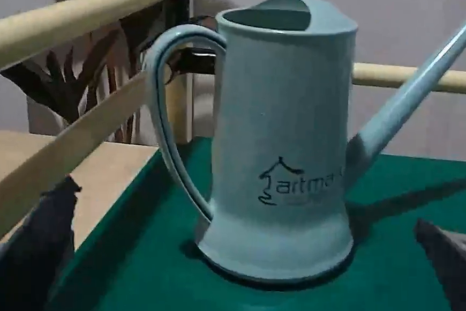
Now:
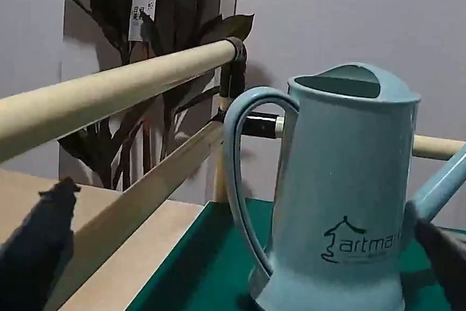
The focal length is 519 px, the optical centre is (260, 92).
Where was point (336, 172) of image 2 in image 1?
[267, 112]
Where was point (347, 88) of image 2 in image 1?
[278, 21]
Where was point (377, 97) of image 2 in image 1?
[308, 29]
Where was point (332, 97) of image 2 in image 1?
[262, 33]
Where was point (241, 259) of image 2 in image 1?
[186, 202]
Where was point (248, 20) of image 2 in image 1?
out of view
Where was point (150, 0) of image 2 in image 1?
out of view
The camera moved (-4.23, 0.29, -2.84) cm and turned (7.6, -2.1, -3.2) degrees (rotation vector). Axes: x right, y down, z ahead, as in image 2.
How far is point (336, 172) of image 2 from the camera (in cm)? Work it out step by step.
In image 1: (267, 112)
Lens distortion: small
Corrected for the turn = (267, 112) rotated by (-7.6, 2.1, 3.2) degrees = (283, 183)
Disparity in x = 283 - 336 = -53 px
Pixels from centre = 283 - 260 = 23 px
Depth = (focal length * move right - pixels from centre * move ahead) / disparity = (519 * (-4.23) - 23 * (-2.84)) / (-53) = (-2195.37 - (-65.32)) / (-53) = -2130.05 / (-53) = 40.2 cm
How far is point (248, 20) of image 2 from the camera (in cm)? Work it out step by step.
In image 1: out of view, so can't triangulate
Depth by eye ≈ 140.3 cm
